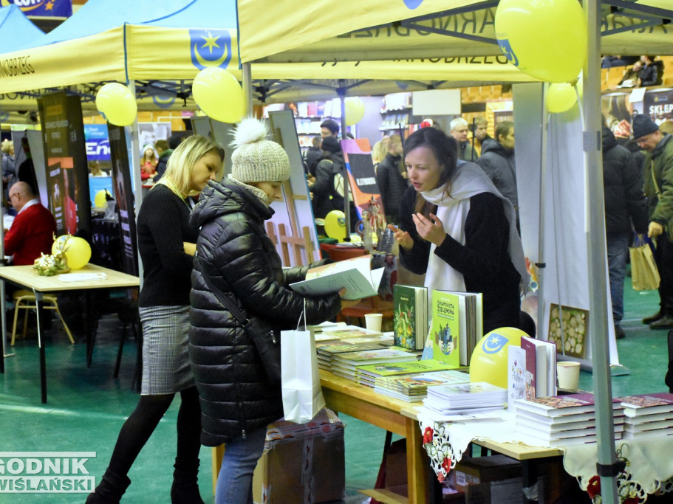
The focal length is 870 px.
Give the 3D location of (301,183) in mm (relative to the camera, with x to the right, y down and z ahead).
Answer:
(-237, -459, 5782)

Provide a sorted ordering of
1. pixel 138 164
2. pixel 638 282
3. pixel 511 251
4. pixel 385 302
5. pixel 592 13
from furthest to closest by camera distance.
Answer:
pixel 638 282 > pixel 385 302 > pixel 138 164 > pixel 511 251 > pixel 592 13

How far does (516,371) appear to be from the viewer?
8.29ft

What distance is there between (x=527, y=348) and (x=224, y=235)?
102cm

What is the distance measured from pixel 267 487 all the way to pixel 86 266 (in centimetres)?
385

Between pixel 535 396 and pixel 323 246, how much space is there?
4652mm

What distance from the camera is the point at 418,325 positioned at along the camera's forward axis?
3.26m

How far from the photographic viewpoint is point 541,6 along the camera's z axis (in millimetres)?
2094

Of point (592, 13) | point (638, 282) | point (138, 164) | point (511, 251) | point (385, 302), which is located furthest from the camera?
point (638, 282)

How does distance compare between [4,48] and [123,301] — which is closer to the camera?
[123,301]

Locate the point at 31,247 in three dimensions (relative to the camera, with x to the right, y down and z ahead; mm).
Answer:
(-2559, -37, 7218)

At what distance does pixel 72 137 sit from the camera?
24.0 ft

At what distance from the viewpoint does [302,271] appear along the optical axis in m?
3.22

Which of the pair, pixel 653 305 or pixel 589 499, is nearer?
pixel 589 499

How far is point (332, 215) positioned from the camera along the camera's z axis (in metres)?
7.50

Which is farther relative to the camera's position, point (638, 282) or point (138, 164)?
point (638, 282)

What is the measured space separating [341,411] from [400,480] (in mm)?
483

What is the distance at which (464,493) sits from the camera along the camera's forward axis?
3113 mm

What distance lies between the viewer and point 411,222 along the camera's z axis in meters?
4.41

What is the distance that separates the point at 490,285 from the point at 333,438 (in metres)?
0.95

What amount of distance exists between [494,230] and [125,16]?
138 inches

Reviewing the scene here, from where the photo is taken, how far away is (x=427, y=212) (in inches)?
164

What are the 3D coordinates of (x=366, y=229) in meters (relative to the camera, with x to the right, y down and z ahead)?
(0.23, -0.17, 6.47)
